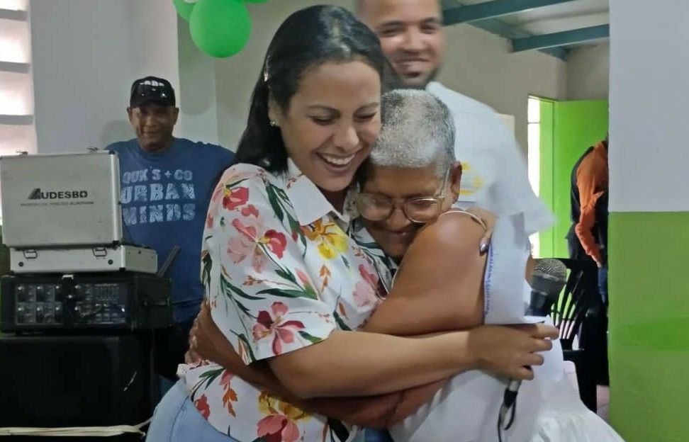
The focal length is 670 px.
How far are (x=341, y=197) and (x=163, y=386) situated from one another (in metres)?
1.59

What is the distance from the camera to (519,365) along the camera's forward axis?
0.85 metres

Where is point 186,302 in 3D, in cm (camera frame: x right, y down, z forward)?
(-65, 33, 272)

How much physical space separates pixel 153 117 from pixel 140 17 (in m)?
0.77

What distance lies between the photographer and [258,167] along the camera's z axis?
915mm

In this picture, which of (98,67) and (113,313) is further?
(98,67)

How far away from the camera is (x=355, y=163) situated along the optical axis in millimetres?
918

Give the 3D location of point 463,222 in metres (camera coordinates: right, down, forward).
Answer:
(0.16, 0.00, 0.89)

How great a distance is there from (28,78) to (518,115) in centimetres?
251

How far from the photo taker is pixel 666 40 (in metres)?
1.66

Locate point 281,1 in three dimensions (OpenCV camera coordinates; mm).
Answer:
(-299, -1033, 3137)

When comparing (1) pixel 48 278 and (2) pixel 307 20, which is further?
(1) pixel 48 278

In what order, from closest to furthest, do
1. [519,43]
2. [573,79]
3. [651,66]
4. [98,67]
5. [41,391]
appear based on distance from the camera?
[651,66]
[41,391]
[98,67]
[519,43]
[573,79]

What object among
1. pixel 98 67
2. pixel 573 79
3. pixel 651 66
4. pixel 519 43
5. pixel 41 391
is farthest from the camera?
pixel 573 79

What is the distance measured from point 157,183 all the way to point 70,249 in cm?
68

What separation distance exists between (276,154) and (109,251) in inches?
53.5

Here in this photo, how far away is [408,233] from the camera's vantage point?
36.7 inches

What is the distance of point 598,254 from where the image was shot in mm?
3166

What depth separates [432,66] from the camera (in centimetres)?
110

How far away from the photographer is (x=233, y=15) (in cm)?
263

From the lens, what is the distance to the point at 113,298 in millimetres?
2115

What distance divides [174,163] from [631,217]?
5.95 feet

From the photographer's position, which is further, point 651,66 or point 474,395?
point 651,66
